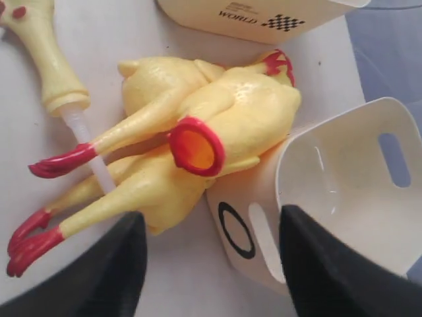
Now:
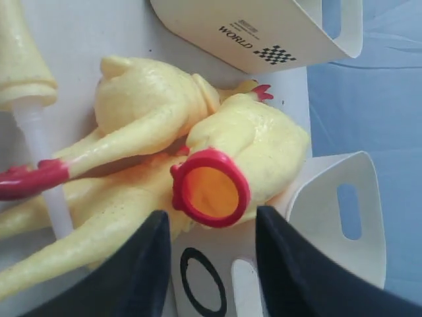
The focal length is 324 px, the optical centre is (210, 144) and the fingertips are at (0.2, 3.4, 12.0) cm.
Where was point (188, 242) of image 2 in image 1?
[219, 197]
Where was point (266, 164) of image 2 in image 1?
[243, 121]
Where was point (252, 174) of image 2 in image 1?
[225, 131]
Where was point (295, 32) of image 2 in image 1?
out of view
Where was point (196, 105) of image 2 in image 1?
[197, 85]
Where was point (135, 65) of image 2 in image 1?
[140, 64]
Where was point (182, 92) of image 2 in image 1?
[180, 78]
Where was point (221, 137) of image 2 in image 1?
[197, 106]
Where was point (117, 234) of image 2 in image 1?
[140, 189]
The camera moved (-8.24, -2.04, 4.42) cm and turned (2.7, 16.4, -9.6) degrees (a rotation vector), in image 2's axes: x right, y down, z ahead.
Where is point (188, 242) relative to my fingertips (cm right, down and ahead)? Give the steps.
Match in image 1: (219, 197)
Lens distortion: small
Without the rotation = (219, 197) rotated by (-2.7, -16.4, 9.6) degrees = (113, 208)
Shift in x = 113 - 188 = -75 px
Pixels from centre = 113 - 210 = -97 px
Depth = (focal length · move right - pixels from centre · move ahead) / shift = (324 · (-8.24) - (-97) · 4.42) / (-75) = (-2669.76 - (-428.74)) / (-75) = -2241.02 / (-75) = 29.9 cm
Right of the camera = (x - centre x) · depth / focal length = (188 - 210) · 29.9 / 324 = -2.0 cm
Down from the camera = (y - centre y) · depth / focal length = (242 - 144) · 29.9 / 324 = 9.0 cm
From the fingertips = (right, down, depth) - fingertips = (-2.0, 9.0, 29.9) - (0.2, 3.4, 12.0) = (-2.2, 5.6, 17.9) cm
Is that point where the fingertips would close? no
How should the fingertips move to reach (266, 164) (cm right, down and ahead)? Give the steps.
Match in image 1: (243, 121)
Lens distortion: small
Without the rotation = (243, 121) rotated by (-2.7, -16.4, 9.6) degrees = (152, 134)
Shift in x = 152 - 266 = -114 px
Pixels from centre = 152 - 210 = -58 px
Depth = (focal length · move right - pixels from centre · move ahead) / shift = (324 · (-8.24) - (-58) · 4.42) / (-114) = (-2669.76 - (-256.36)) / (-114) = -2413.4 / (-114) = 21.2 cm
Right of the camera = (x - centre x) · depth / focal length = (266 - 210) · 21.2 / 324 = 3.7 cm
Down from the camera = (y - centre y) · depth / focal length = (164 - 144) · 21.2 / 324 = 1.3 cm
From the fingertips = (right, down, depth) - fingertips = (3.7, 1.3, 21.2) - (0.2, 3.4, 12.0) = (3.5, -2.1, 9.2) cm
Is that point where the fingertips would close? no
